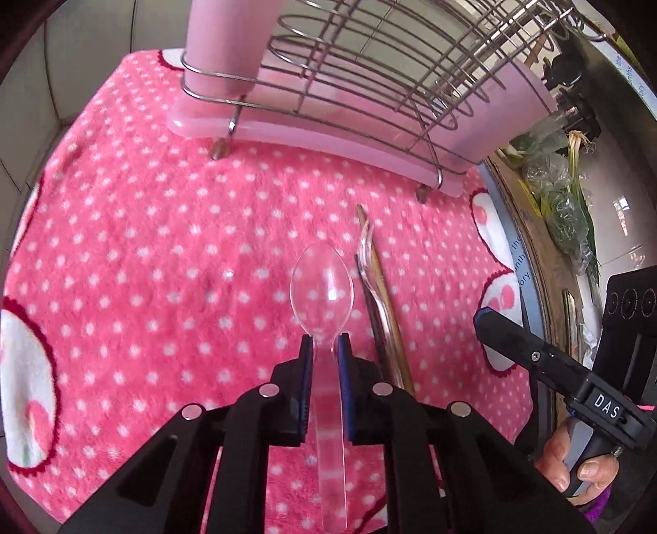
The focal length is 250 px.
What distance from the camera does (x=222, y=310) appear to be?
0.13 metres

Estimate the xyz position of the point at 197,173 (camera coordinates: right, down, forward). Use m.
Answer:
(-0.088, -0.072, 0.147)

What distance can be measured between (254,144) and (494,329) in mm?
209

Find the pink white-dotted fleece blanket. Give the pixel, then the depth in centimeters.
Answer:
(164, 254), 12.2 centimeters

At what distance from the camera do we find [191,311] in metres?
0.12

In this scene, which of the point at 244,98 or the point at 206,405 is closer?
the point at 206,405

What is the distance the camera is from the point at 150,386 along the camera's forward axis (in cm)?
10.0

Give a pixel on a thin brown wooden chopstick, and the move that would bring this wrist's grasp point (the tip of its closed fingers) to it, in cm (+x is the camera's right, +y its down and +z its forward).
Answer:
[389, 312], offset (4.2, -1.3, 3.2)

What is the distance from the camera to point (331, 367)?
0.14 meters

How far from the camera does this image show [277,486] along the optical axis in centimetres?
10.6

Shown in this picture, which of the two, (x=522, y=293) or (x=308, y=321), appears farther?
(x=522, y=293)

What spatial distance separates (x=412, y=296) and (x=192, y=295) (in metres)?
0.15

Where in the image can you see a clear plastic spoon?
(322, 283)

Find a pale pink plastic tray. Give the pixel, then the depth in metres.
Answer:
(328,136), 0.157 metres

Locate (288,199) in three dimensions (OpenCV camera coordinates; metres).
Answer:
(-0.026, -0.055, 0.170)

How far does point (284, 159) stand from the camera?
0.586 feet

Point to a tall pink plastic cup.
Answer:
[230,41]

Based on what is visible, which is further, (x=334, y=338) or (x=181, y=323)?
(x=334, y=338)

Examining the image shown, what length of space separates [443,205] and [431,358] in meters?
0.17

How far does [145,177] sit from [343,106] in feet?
0.46

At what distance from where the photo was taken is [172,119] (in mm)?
119

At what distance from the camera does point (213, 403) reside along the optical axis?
0.11 meters

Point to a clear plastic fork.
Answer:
(368, 267)
